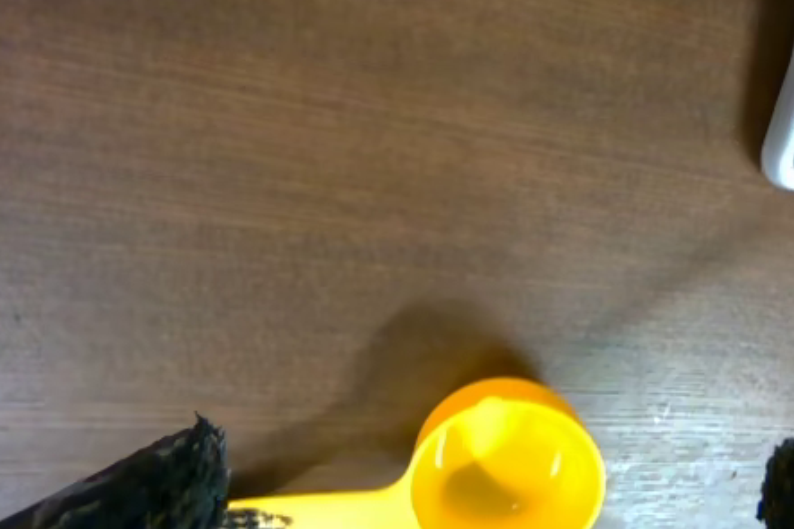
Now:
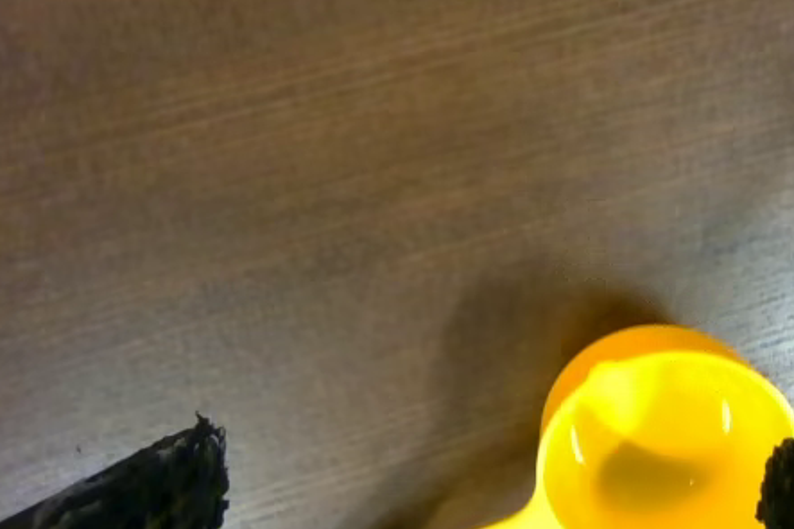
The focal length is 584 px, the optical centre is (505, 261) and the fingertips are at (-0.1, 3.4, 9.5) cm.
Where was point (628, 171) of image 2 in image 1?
[555, 265]
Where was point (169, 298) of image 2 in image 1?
[165, 222]
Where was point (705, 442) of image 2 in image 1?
[533, 480]
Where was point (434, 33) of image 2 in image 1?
[463, 113]
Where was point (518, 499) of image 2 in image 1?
[380, 480]
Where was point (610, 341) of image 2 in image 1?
[499, 382]
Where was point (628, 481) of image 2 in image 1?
[468, 492]
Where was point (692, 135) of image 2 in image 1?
[607, 258]
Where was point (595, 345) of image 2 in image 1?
[488, 381]
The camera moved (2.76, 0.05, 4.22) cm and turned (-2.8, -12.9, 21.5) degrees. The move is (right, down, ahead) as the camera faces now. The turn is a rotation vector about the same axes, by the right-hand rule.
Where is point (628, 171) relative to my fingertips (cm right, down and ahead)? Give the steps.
In image 1: (555, 265)
Lens distortion: small
Without the rotation = (555, 265) rotated by (2.8, 12.9, -21.5) degrees = (682, 192)
Shift in x = 682 - 628 = 54 px
Pixels from centre = 682 - 505 = 177 px
Depth = (focal length * move right - pixels from centre * move ahead) / shift = (584 * 2.76 - 177 * 4.22) / 54 = (1611.84 - 746.94) / 54 = 864.9 / 54 = 16.0 cm
Right of the camera = (x - centre x) * depth / focal length = (628 - 505) * 16.0 / 584 = 3.4 cm
Down from the camera = (y - centre y) * depth / focal length = (171 - 261) * 16.0 / 584 = -2.5 cm
Offset = (right, down, depth) - fingertips = (3.4, -2.5, 16.0) - (-0.1, 3.4, 9.5) = (3.5, -5.9, 6.5) cm
Would the fingertips close on that exact spot? no
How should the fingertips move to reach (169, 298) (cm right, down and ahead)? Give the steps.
In image 1: (165, 222)
Lens distortion: small
Without the rotation = (165, 222) rotated by (2.8, 12.9, -21.5) degrees = (324, 291)
Shift in x = 324 - 169 = 155 px
Pixels from centre = 324 - 505 = -181 px
Depth = (focal length * move right - pixels from centre * move ahead) / shift = (584 * 2.76 - (-181) * 4.22) / 155 = (1611.84 - (-763.82)) / 155 = 2375.66 / 155 = 15.3 cm
Right of the camera = (x - centre x) * depth / focal length = (169 - 505) * 15.3 / 584 = -8.8 cm
Down from the camera = (y - centre y) * depth / focal length = (298 - 261) * 15.3 / 584 = 1.0 cm
Offset = (right, down, depth) - fingertips = (-8.8, 1.0, 15.3) - (-0.1, 3.4, 9.5) = (-8.7, -2.4, 5.8) cm
Would the fingertips close on that exact spot? no
